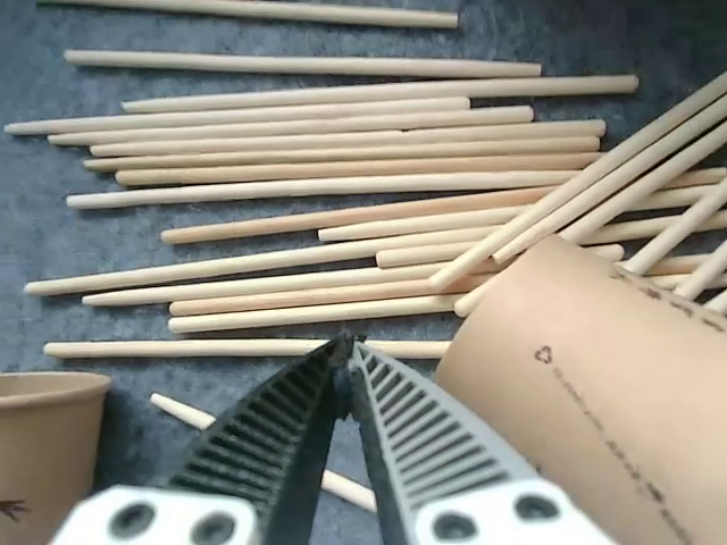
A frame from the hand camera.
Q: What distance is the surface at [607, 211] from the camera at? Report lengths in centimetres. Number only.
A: 16.1
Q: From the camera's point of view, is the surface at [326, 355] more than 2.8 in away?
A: Yes.
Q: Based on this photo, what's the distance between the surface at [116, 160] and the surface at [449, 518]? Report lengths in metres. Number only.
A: 0.188
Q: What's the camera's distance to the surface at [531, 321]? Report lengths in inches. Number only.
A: 4.4
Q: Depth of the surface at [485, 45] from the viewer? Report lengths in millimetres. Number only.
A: 187
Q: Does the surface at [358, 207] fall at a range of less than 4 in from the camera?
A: No.
